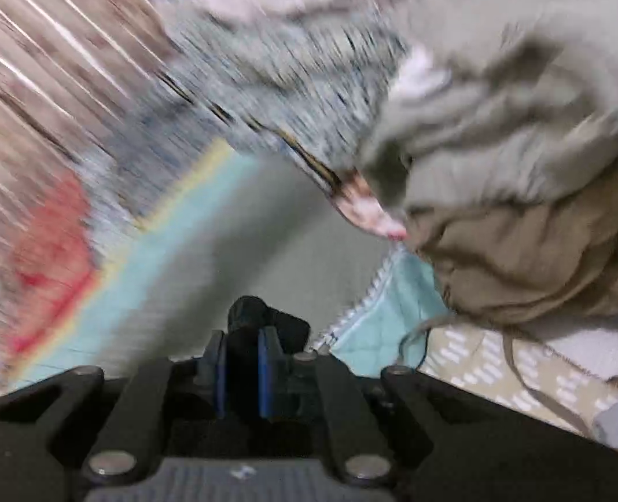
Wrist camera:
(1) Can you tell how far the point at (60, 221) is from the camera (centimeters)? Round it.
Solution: 77
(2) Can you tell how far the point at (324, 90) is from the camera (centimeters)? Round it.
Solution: 54
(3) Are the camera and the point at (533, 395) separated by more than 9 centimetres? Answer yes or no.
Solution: yes
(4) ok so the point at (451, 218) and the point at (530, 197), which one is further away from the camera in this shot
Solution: point at (451, 218)
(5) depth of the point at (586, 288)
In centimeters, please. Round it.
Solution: 21
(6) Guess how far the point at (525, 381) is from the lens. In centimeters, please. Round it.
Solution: 22
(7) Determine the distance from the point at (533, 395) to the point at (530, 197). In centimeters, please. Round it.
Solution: 10
